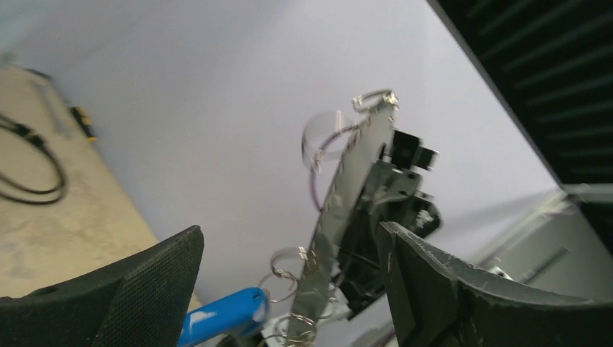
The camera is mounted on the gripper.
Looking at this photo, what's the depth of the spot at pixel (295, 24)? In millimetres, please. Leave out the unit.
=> 815
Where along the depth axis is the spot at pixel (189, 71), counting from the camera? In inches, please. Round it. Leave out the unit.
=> 32
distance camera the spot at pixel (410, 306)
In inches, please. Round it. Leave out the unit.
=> 4
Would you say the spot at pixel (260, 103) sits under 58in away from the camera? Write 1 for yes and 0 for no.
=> 1
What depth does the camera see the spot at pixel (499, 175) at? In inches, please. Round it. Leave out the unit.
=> 32
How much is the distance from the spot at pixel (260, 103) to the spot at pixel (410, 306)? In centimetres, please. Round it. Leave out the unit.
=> 75
